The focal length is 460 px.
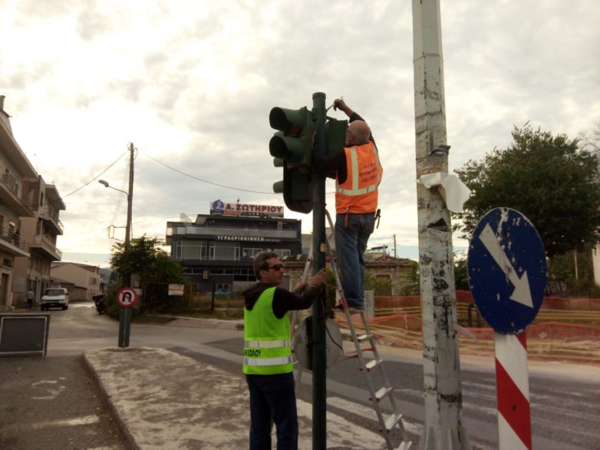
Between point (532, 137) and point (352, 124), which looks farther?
point (532, 137)

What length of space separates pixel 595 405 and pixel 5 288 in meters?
41.8

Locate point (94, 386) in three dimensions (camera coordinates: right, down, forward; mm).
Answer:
(-3511, 2763, 7914)

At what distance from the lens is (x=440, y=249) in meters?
3.20

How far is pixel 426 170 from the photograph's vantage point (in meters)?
3.32

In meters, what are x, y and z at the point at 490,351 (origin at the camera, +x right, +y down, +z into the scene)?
(5.12, 3.39, 12.42)

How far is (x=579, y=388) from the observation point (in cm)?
795

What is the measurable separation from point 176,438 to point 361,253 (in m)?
2.68

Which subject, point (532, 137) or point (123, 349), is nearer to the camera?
point (123, 349)

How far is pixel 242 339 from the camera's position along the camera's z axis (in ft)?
49.6

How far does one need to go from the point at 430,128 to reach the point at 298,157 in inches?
41.9

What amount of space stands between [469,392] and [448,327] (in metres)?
5.13

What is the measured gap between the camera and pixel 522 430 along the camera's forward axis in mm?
2602

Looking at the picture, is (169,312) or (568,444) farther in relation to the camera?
(169,312)

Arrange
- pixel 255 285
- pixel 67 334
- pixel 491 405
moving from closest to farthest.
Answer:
pixel 255 285
pixel 491 405
pixel 67 334

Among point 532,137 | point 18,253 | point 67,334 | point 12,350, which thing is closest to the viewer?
point 12,350

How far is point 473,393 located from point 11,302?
138 ft

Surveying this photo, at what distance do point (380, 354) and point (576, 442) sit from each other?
7.02 meters

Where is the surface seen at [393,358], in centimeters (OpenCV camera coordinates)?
(231, 327, 1138)

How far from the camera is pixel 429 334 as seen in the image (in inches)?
123

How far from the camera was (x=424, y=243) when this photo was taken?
326 centimetres

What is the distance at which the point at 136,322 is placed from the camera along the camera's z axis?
24234 millimetres

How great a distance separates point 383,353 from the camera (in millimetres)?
12266
